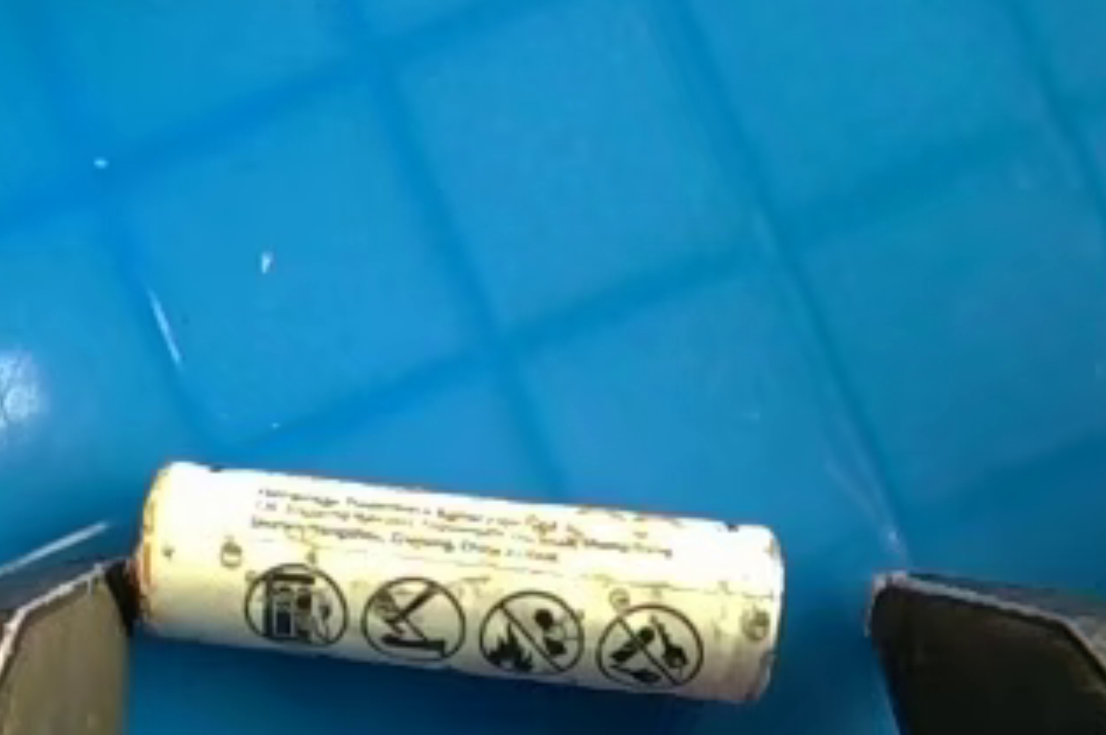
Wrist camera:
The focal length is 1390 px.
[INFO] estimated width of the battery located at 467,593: 12 millimeters
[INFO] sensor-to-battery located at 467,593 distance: 97 millimeters
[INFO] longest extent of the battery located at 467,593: 45 millimeters
